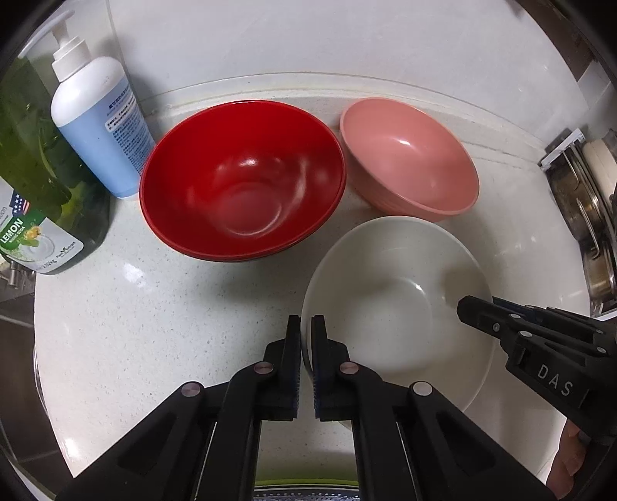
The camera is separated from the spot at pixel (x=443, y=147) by 0.179 meters.
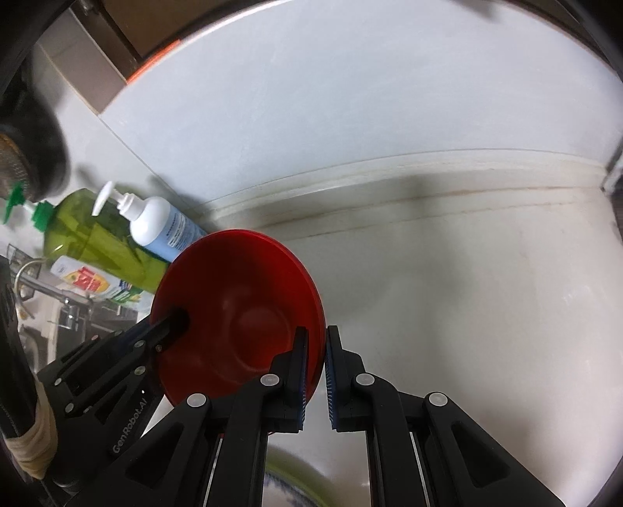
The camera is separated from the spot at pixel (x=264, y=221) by 0.297 meters.
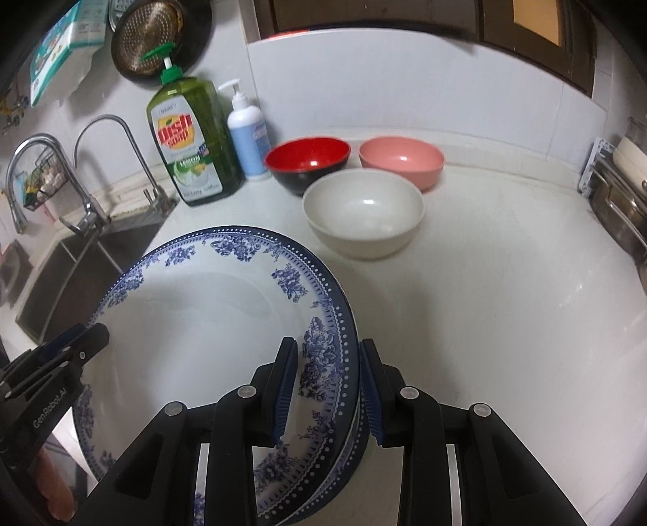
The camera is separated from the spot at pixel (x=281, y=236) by 0.167 meters.
